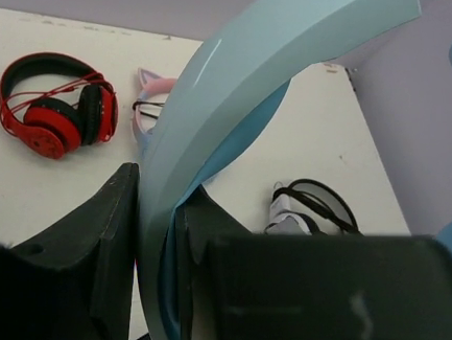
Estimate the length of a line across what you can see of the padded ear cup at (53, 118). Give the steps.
Actual span ≈ 7.8 cm
Opposite edges: (31, 104), (81, 135)
Span in the image = √((81 - 31)² + (135 - 104)²) = 59 px
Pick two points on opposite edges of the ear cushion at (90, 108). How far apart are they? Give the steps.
Actual span ≈ 8.5 cm
Opposite edges: (90, 85), (90, 144)
Span in the image = 144 - 85 = 59 px
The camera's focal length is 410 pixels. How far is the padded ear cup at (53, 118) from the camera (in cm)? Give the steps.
Distance = focal length × actual span / span in the image = 410 × 7.8 / 59 = 54.2 cm
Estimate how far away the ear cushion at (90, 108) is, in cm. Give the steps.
Distance = focal length × actual span / span in the image = 410 × 8.5 / 59 = 59.1 cm
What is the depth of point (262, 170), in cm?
71.9
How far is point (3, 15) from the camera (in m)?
0.700
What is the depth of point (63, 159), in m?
0.602
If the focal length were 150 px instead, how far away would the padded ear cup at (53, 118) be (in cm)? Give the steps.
Distance = focal length × actual span / span in the image = 150 × 7.8 / 59 = 19.8 cm
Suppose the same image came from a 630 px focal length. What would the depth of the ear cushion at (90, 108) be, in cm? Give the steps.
Distance = focal length × actual span / span in the image = 630 × 8.5 / 59 = 90.8 cm
